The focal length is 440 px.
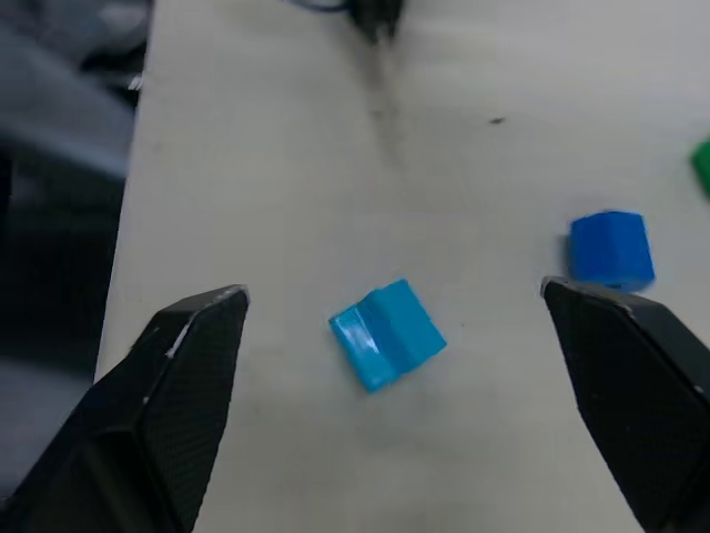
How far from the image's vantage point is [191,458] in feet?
0.226

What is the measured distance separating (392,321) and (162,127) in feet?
0.398

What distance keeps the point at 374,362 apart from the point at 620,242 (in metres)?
0.111

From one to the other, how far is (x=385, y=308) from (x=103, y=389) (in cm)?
10.5

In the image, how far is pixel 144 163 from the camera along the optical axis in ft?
0.557

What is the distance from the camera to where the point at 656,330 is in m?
0.068

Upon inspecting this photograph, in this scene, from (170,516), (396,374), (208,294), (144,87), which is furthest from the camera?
(144,87)

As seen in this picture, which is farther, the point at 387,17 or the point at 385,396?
the point at 387,17

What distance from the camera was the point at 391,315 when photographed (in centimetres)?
15.5

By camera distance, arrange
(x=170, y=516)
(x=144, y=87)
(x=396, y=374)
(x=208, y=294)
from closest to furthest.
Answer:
(x=170, y=516) → (x=208, y=294) → (x=396, y=374) → (x=144, y=87)

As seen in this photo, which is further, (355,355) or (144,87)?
(144,87)

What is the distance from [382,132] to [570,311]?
5.15 inches

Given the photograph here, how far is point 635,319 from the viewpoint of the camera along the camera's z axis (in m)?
0.070

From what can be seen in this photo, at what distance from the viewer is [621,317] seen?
7.2cm

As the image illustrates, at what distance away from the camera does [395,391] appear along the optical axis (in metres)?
0.156

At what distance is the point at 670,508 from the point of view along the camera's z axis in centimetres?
6.3

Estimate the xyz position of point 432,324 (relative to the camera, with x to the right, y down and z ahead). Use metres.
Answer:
(0.028, 0.022, 0.156)

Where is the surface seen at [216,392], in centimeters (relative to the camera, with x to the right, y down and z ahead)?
(-2.6, 2.4, 8.0)

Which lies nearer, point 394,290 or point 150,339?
point 150,339

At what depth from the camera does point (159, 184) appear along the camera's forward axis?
16.8 centimetres

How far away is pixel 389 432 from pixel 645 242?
0.127 metres

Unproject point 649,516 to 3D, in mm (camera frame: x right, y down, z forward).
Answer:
(46, 40, 67)

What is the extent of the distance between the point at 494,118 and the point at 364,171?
2.98 inches
